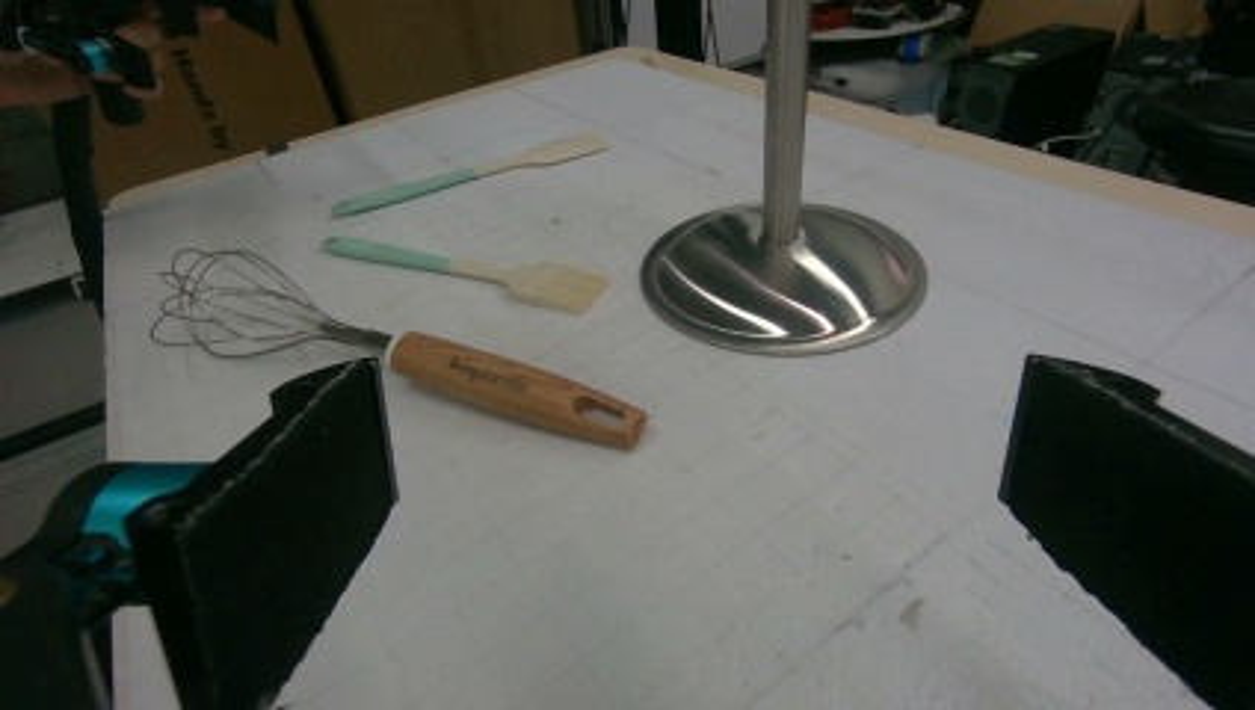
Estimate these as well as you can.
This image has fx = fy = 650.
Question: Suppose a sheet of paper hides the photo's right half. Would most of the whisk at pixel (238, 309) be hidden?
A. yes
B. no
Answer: B

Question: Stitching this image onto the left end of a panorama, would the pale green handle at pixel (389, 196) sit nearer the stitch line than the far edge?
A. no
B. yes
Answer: A

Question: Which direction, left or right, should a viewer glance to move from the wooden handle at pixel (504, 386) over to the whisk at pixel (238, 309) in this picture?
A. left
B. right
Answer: A

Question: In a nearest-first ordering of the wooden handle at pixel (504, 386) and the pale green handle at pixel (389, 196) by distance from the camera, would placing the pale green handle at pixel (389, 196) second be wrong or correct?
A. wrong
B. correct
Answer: B

